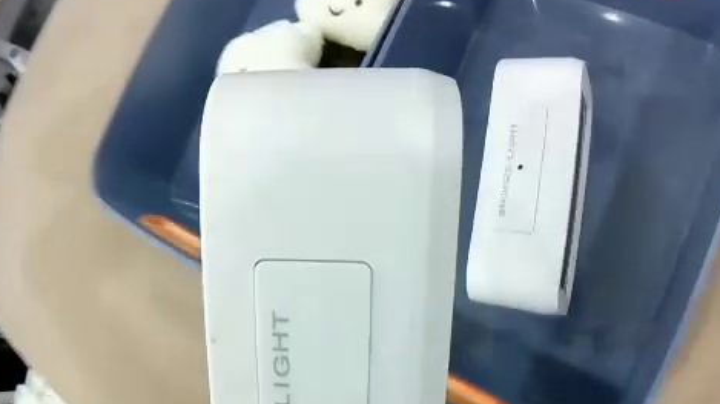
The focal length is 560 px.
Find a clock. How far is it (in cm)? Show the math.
Pixel: (327, 366)
Edges: (206, 344), (449, 344)
Span in pixels = 449 - 206 = 243 px
True span ~ 4.4 cm
Distance from the camera = focal length * true span / span in pixels = 560 * 4.4 / 243 = 10.1 cm
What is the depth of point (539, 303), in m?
0.26
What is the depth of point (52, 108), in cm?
57.9
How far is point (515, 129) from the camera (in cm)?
26.9
